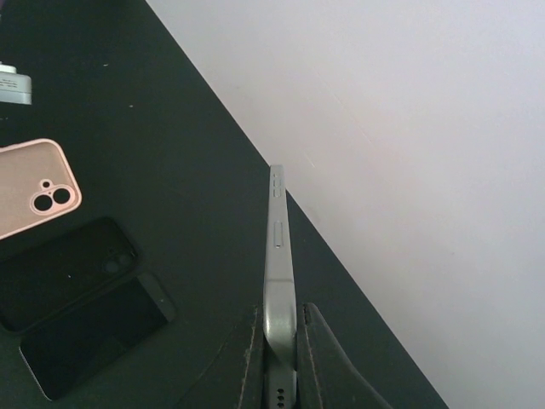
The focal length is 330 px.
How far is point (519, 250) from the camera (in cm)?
44.7
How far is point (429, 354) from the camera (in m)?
0.592
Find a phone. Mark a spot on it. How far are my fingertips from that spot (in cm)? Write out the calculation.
Where the fingertips would meet: pixel (278, 321), depth ≈ 9.6 cm
Phone: pixel (65, 353), depth ≈ 32.9 cm
Ahead = object depth - fingertip depth = 32.9 - 9.6 = 23.3 cm
Right of the fingertips ≈ -20.7 cm
Down from the fingertips ≈ 11.4 cm
Total distance = √(ahead² + right² + down²) = √(23.3² + (-20.7)² + 11.4²) = 33.2 cm
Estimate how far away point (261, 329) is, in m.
0.078
